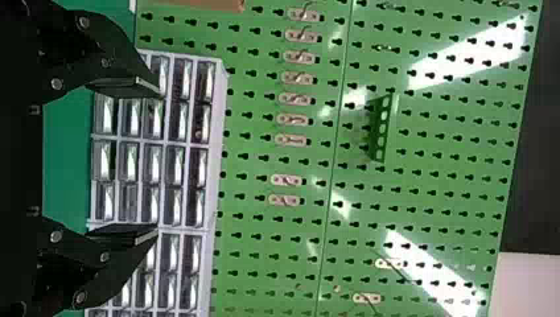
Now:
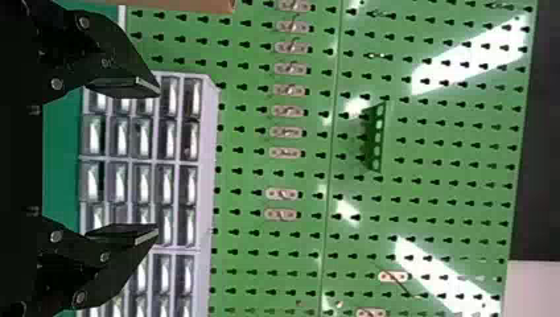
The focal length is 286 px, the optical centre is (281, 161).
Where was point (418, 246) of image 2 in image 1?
[414, 235]
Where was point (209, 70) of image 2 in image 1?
[220, 55]
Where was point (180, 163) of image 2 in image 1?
[191, 145]
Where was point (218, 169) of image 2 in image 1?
[225, 154]
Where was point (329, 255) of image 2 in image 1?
[329, 241]
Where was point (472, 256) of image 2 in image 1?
[465, 247]
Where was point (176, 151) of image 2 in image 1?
[187, 133]
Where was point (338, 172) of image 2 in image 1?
[342, 161]
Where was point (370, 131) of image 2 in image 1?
[374, 122]
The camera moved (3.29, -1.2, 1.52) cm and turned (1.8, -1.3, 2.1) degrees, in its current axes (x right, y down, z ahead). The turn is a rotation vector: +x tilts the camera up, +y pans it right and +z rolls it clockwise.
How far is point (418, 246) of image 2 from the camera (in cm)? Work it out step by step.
Match in image 1: (414, 235)
Lens distortion: small
With the camera's turn undone = (414, 235) rotated by (-1.8, 1.3, -2.1) degrees = (426, 240)
Parallax in x = 426 − 418 = 8 px, too small to triangulate
Depth ≈ 81.1 cm
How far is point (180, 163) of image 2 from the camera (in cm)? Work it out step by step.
Match in image 1: (191, 145)
Lens distortion: small
With the camera's turn undone = (191, 145) rotated by (-1.8, 1.3, -2.1) degrees = (198, 157)
Parallax in x = 198 − 180 = 18 px
Pixels from centre = 198 − 281 = -83 px
Depth = (focal length × move right − pixels from centre × move ahead) ÷ parallax = (286 × 3.29 − (-83) × 1.52) ÷ 18 = (940.94 − (-126.16)) ÷ 18 = 1067.1 ÷ 18 = 59.3 cm
